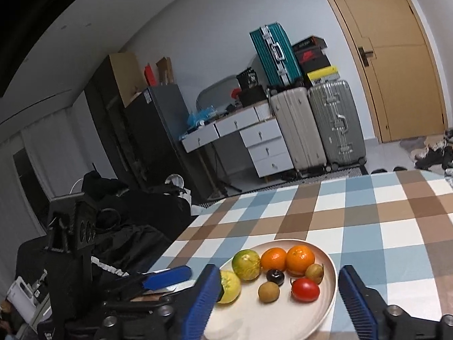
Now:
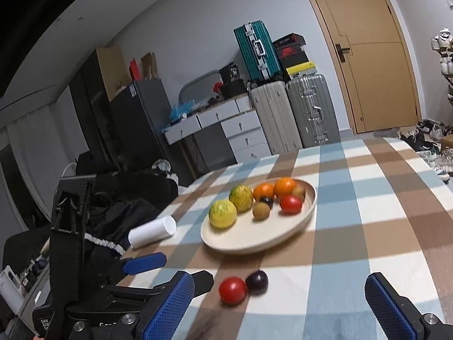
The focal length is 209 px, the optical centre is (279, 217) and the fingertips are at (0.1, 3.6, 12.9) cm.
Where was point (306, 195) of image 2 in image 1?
[324, 273]
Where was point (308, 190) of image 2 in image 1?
[327, 266]
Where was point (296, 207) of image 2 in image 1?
[311, 293]
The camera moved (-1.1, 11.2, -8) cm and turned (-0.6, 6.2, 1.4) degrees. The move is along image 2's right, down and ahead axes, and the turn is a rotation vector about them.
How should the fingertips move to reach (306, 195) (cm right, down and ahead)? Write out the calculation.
Match in image 1: (324, 273)
Lens distortion: small
Corrected for the turn = (324, 273) rotated by (0.6, -6.2, -1.4) degrees = (302, 269)
Shift in y = 269 - 195 = 74 px
Pixels from centre = 269 - 217 = 52 px
Depth = (focal length * move down - pixels from centre * move ahead) / shift = (209 * 11.2 - 52 * (-8)) / 74 = (2340.8 - (-416)) / 74 = 2756.8 / 74 = 37.3 cm
Right of the camera = (x - centre x) * depth / focal length = (306 - 279) * 37.3 / 209 = 4.8 cm
Down from the camera = (y - centre y) * depth / focal length = (195 - 217) * 37.3 / 209 = -3.9 cm
From the fingertips = (right, down, depth) - fingertips = (4.8, -3.9, 37.3) - (0.1, 3.6, 12.9) = (4.7, -7.5, 24.4) cm
Between the fingers? no
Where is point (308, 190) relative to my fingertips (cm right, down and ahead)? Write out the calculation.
Match in image 1: (327, 266)
Lens distortion: small
Corrected for the turn = (327, 266) rotated by (0.6, -6.2, -1.4) degrees = (305, 262)
Shift in y = 262 - 190 = 72 px
Pixels from centre = 262 - 217 = 45 px
Depth = (focal length * move down - pixels from centre * move ahead) / shift = (209 * 11.2 - 45 * (-8)) / 72 = (2340.8 - (-360)) / 72 = 2700.8 / 72 = 37.5 cm
Right of the camera = (x - centre x) * depth / focal length = (308 - 279) * 37.5 / 209 = 5.2 cm
Down from the camera = (y - centre y) * depth / focal length = (190 - 217) * 37.5 / 209 = -4.8 cm
From the fingertips = (right, down, depth) - fingertips = (5.2, -4.8, 37.5) - (0.1, 3.6, 12.9) = (5.1, -8.4, 24.6) cm
Between the fingers? no
